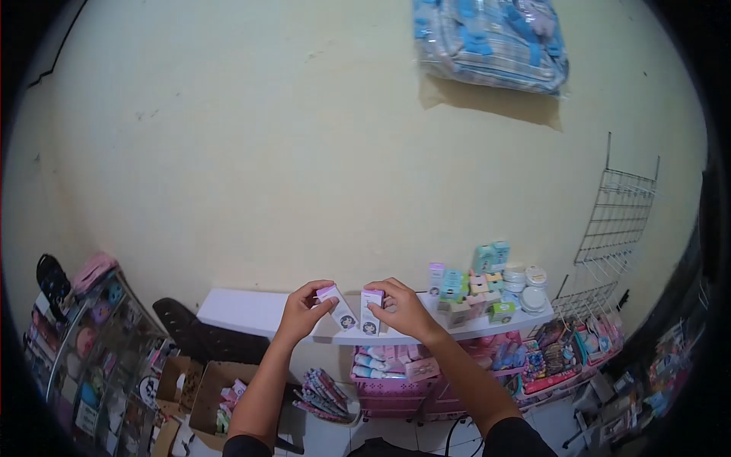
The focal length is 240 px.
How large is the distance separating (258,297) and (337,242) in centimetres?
36.9

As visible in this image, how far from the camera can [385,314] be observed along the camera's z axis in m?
0.409

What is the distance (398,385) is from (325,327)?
51.6 cm

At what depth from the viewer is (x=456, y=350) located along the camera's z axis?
13.72 inches

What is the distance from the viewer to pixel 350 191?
1.943 ft

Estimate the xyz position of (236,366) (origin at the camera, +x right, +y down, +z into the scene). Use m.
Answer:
(-0.611, 0.706, 0.878)

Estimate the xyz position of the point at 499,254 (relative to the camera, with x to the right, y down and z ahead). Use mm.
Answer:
(372, 82, 544)

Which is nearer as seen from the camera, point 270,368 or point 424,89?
point 270,368

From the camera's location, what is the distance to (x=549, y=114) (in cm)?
37.0

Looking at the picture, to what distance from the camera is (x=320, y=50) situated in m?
0.371

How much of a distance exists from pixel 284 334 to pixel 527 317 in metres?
0.625

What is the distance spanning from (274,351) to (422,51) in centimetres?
59.6

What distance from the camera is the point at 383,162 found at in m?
0.543

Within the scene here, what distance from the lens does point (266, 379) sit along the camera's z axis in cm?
32.4

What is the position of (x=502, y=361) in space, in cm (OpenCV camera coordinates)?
(47.9, 46.5, 57.8)

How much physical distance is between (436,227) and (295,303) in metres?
0.409

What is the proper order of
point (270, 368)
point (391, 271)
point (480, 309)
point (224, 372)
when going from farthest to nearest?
point (224, 372) > point (391, 271) > point (480, 309) > point (270, 368)

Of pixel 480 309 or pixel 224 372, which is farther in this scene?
pixel 224 372

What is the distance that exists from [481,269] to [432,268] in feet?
0.470

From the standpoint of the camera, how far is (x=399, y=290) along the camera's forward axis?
1.335 feet

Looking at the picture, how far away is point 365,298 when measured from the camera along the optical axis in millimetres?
443

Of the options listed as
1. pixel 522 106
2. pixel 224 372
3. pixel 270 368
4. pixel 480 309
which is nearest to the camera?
pixel 270 368
